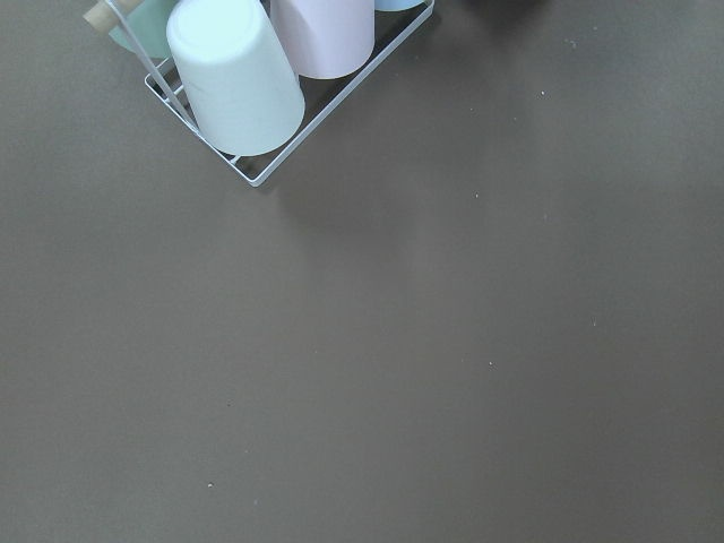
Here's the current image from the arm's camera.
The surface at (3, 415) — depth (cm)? The depth is 42.2 centimetres.
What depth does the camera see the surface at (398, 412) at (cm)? The depth is 42.5 centimetres.
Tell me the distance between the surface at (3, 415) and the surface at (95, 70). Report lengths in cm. ~30.1 centimetres
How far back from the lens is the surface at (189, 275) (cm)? Estimated at 43.9 centimetres.
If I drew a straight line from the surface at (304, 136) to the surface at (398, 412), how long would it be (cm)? Close to 24.5 centimetres.
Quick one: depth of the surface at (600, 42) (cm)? Estimated at 47.0 centimetres.
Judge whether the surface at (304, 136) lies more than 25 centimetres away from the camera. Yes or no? yes
